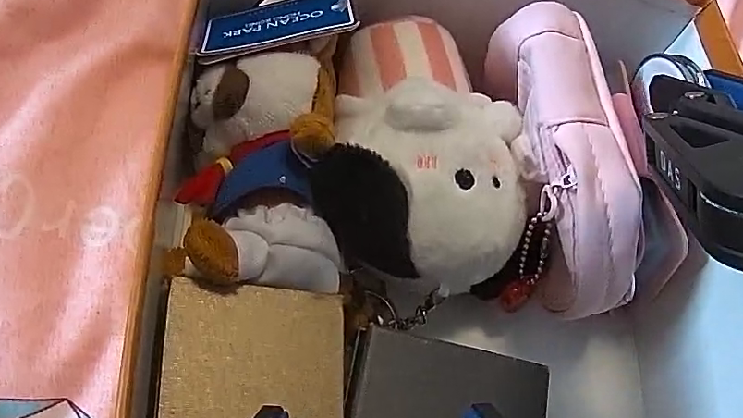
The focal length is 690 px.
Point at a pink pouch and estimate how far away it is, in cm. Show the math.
Pixel: (544, 67)
Edges: (526, 7), (610, 309)
Apparent size = √((610 - 526)² + (309 - 7)²) = 313 px
True size ≈ 12.6 cm
Distance = focal length · true size / apparent size = 690 · 12.6 / 313 = 27.8 cm
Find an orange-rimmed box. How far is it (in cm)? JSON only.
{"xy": [729, 364], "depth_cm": 25.4}
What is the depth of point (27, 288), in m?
0.226
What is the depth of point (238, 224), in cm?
23.0
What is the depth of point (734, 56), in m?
0.260
